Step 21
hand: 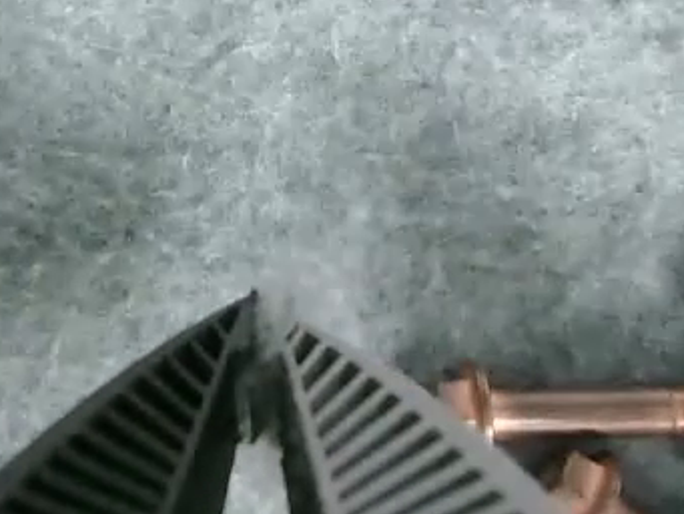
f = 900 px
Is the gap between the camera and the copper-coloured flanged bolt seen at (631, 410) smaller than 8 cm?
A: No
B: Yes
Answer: A
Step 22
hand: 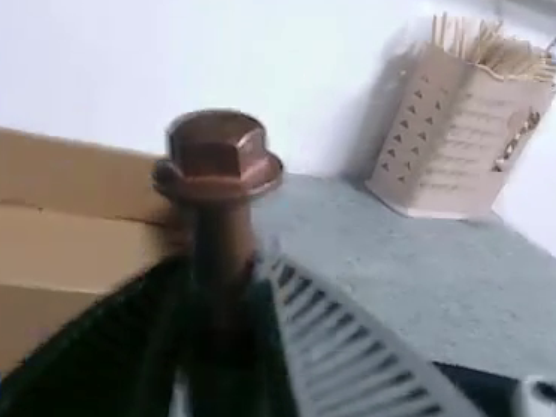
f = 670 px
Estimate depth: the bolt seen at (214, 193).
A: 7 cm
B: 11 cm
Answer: B
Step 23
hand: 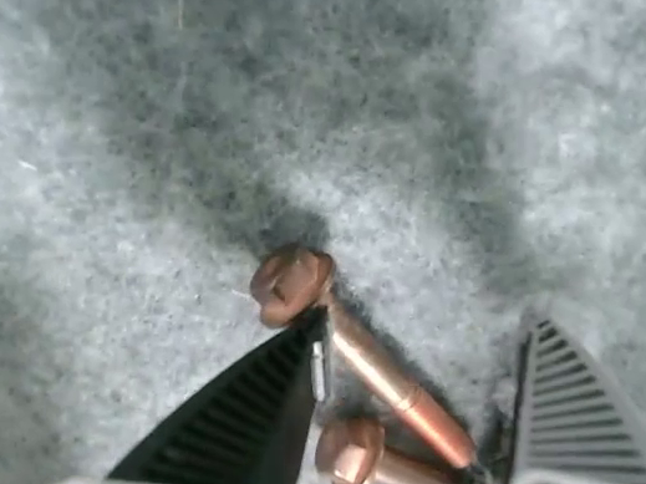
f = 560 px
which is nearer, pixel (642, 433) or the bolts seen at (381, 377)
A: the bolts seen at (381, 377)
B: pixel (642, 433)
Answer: B
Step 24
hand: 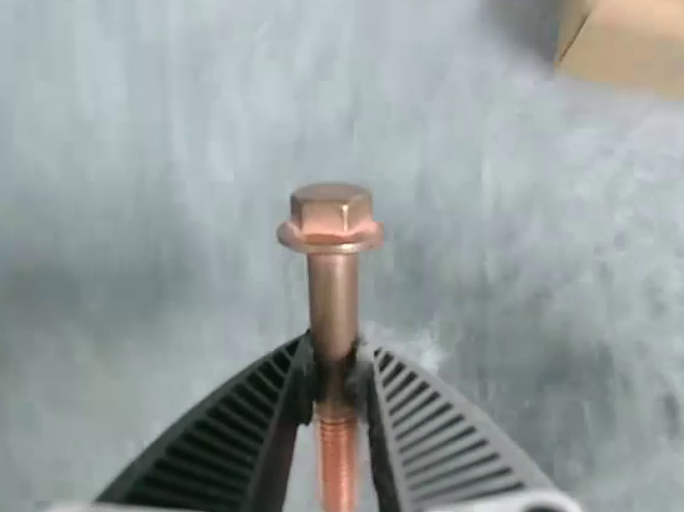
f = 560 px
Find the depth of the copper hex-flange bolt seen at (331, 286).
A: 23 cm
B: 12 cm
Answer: B
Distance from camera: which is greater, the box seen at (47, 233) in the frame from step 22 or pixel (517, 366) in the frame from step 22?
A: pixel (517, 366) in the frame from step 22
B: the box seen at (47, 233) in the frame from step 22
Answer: A
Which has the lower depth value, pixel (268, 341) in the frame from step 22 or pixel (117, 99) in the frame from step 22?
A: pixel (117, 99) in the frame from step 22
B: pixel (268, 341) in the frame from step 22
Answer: B
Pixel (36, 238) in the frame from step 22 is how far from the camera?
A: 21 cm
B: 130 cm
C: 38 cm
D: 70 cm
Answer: C
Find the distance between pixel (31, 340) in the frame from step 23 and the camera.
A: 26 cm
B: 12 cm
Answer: B
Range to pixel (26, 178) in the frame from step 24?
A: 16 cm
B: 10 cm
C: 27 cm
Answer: C
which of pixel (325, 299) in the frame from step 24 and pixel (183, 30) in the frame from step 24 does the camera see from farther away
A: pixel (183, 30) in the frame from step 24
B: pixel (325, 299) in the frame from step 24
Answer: A
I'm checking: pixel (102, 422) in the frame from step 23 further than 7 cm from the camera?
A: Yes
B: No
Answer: A
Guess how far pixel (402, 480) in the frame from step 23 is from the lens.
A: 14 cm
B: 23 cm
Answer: A
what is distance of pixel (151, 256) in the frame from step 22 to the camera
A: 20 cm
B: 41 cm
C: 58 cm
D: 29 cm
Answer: B
